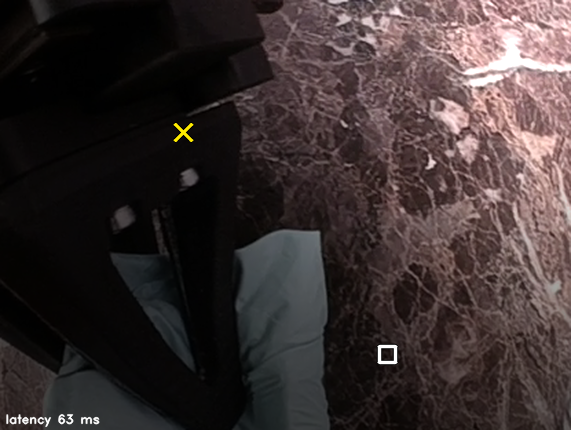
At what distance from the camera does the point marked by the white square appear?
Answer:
Roughly 146 mm
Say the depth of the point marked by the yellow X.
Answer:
Roughly 93 mm
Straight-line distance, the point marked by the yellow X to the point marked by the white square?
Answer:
Roughly 98 mm
